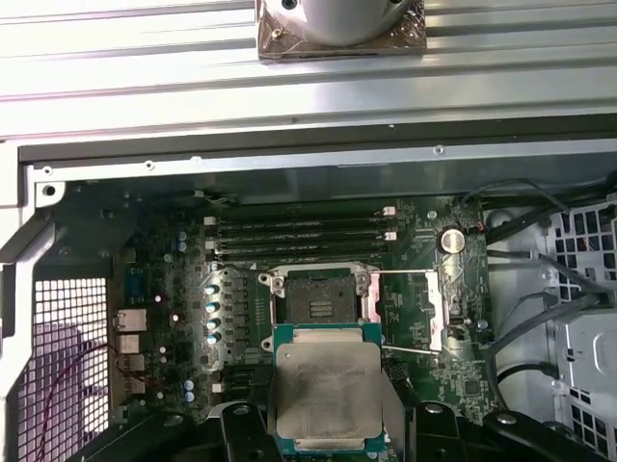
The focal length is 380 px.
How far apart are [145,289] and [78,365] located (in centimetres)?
8.4

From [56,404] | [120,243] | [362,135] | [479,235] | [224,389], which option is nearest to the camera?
[362,135]

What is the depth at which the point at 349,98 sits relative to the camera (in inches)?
14.10

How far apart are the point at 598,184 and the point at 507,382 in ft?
0.597

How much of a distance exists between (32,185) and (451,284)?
298mm

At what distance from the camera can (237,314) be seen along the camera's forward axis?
0.320 metres

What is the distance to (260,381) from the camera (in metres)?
0.143

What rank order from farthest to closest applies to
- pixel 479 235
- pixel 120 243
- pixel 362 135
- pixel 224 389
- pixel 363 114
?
pixel 363 114 → pixel 479 235 → pixel 224 389 → pixel 120 243 → pixel 362 135

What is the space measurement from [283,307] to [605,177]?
0.902 ft

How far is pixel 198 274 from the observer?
1.070ft

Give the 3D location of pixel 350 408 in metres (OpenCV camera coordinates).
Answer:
(0.018, 0.071, 0.156)

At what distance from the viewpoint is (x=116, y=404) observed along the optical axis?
289 millimetres

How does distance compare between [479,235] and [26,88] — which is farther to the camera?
[26,88]

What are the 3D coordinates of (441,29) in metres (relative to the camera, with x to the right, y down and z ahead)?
(0.129, -0.197, 0.361)

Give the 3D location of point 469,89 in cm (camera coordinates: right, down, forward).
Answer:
(15.3, -13.7, 35.5)

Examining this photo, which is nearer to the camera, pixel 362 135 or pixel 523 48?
pixel 362 135

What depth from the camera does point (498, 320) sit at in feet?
1.085

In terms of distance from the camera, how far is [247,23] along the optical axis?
37.0 cm

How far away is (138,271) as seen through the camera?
1.066 feet

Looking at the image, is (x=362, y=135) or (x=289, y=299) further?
(x=289, y=299)

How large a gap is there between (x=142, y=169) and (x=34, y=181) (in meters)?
0.054

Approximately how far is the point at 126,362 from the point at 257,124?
9.22 inches

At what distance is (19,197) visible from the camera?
0.183m
